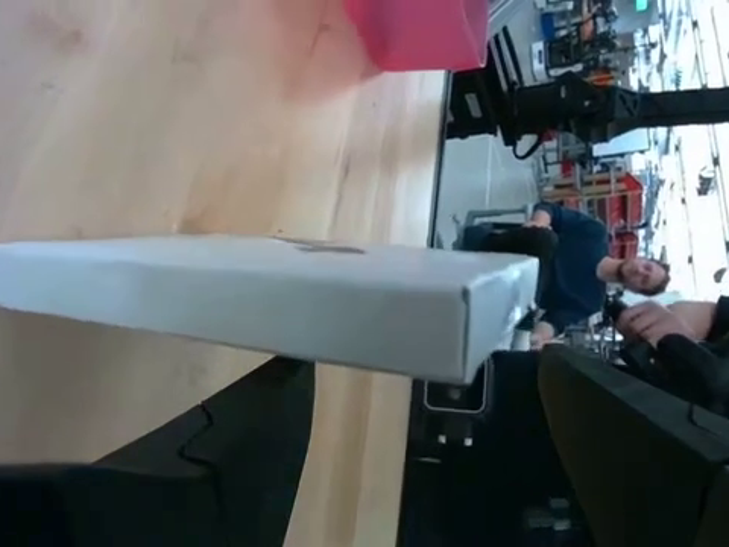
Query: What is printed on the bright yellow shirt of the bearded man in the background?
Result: The bearded man's shirt is not yellow; it is dark blue.
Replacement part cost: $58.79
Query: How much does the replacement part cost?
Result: The replacement part costs $58.79.
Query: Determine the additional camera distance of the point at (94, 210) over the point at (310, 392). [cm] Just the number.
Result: 5.2
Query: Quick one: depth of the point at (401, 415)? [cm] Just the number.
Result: 34.5
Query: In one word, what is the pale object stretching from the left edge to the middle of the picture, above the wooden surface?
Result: Box
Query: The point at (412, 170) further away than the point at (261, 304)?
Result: Yep
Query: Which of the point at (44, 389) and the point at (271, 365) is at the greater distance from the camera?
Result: point at (44, 389)
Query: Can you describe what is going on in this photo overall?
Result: A sideways view shows a thin white box near dark gripper fingers, over a light wooden tabletop with a pink object on it. In the background, a seated man is in a cluttered workshop or lab, and another person's hand is visible at the right edge.
